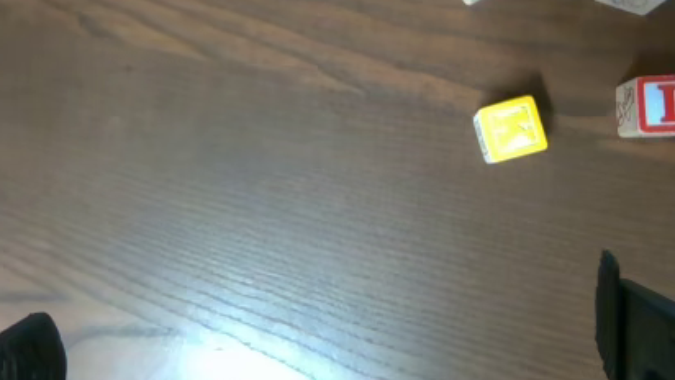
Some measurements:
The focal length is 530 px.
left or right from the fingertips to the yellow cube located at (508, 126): Right
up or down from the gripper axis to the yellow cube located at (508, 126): Down
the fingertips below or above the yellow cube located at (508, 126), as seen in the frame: Below
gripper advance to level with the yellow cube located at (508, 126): 19.5 cm
